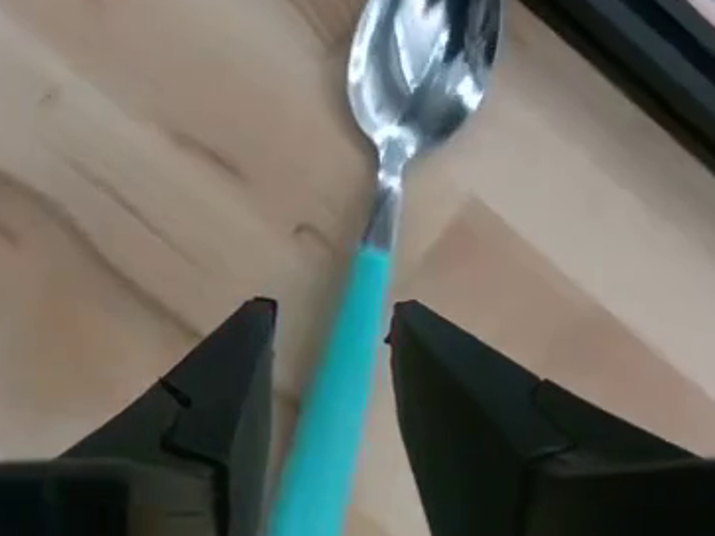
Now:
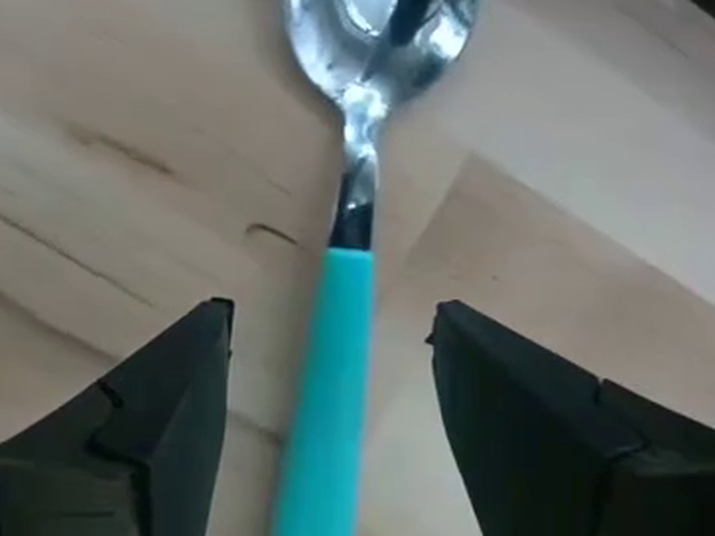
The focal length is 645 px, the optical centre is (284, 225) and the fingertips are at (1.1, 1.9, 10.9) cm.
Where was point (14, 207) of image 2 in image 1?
[120, 186]
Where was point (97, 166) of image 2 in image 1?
[190, 164]
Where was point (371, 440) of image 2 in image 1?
[369, 427]
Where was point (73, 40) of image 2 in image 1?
[187, 68]
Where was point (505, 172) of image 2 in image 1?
[496, 216]
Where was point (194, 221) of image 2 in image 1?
[254, 216]
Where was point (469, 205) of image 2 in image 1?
[467, 237]
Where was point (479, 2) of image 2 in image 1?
[490, 76]
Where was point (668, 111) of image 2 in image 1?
[624, 192]
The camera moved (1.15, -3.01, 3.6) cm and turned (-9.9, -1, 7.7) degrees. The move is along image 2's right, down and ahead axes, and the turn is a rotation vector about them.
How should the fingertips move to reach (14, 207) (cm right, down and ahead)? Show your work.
In image 1: (120, 186)
Lens distortion: small
With the camera's turn undone = (120, 186) rotated by (9.9, 1, -7.7) degrees = (117, 95)
Disparity in y = 95 - 207 = -112 px
Pixels from centre = 95 - 225 = -130 px
Depth = (focal length * move down - pixels from centre * move ahead) / disparity = (645 * (-3.01) - (-130) * 3.6) / (-112) = (-1941.45 - (-468)) / (-112) = -1473.45 / (-112) = 13.2 cm
Right of the camera = (x - centre x) * depth / focal length = (14 - 284) * 13.2 / 645 = -5.5 cm
Down from the camera = (y - centre y) * depth / focal length = (207 - 225) * 13.2 / 645 = -0.4 cm
From the fingertips = (right, down, depth) - fingertips = (-5.5, -0.4, 13.2) - (1.1, 1.9, 10.9) = (-6.6, -2.3, 2.3) cm
Between the fingers? no
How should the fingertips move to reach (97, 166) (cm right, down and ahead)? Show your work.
In image 1: (190, 164)
Lens distortion: small
With the camera's turn undone = (190, 164) rotated by (9.9, 1, -7.7) degrees = (184, 62)
Disparity in y = 62 - 166 = -104 px
Pixels from centre = 62 - 225 = -163 px
Depth = (focal length * move down - pixels from centre * move ahead) / disparity = (645 * (-3.01) - (-163) * 3.6) / (-104) = (-1941.45 - (-586.8)) / (-104) = -1354.65 / (-104) = 13.0 cm
Right of the camera = (x - centre x) * depth / focal length = (97 - 284) * 13.0 / 645 = -3.8 cm
Down from the camera = (y - centre y) * depth / focal length = (166 - 225) * 13.0 / 645 = -1.2 cm
From the fingertips = (right, down, depth) - fingertips = (-3.8, -1.2, 13.0) - (1.1, 1.9, 10.9) = (-4.9, -3.1, 2.1) cm
Between the fingers? no
